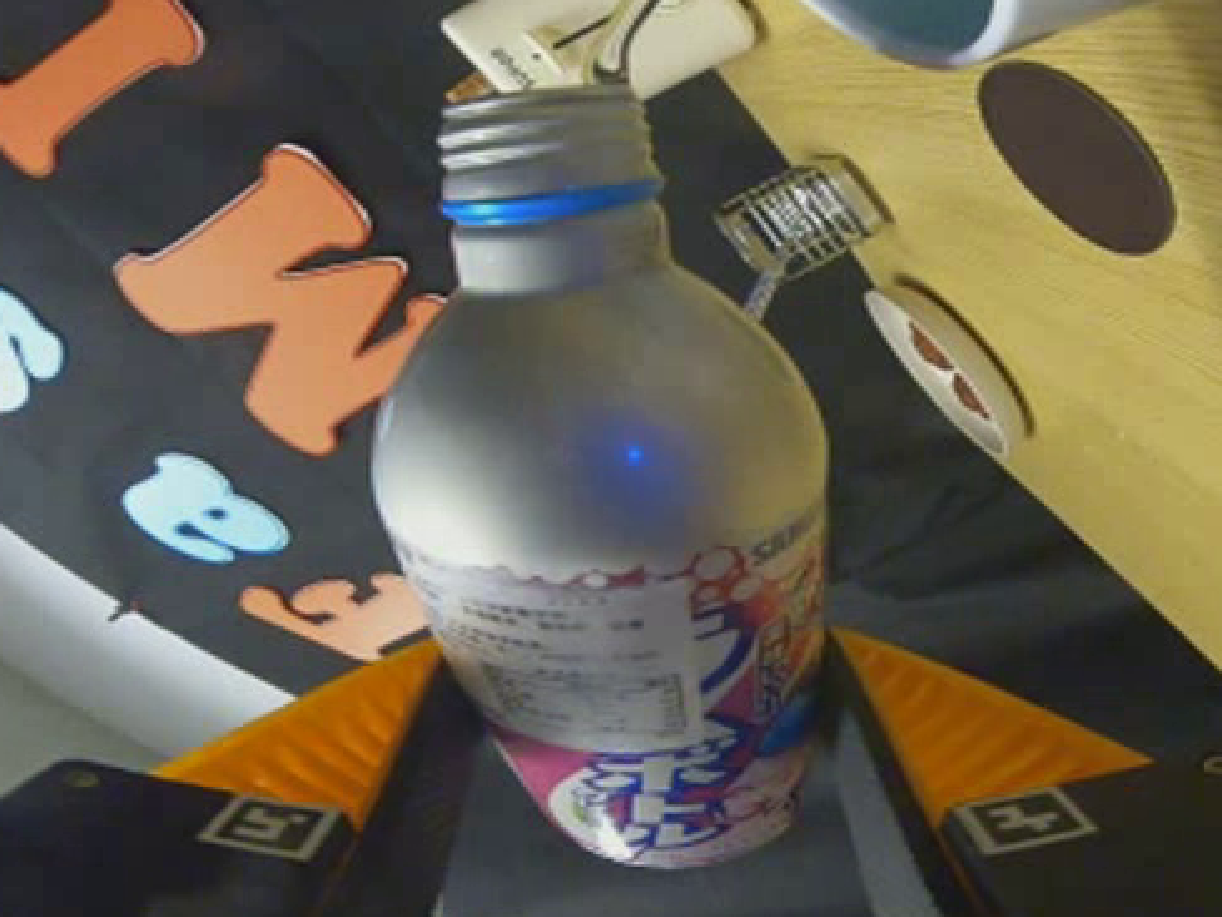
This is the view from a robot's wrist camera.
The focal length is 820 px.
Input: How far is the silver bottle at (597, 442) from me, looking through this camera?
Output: ~9.5cm.
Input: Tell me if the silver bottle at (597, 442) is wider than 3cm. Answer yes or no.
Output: Yes.
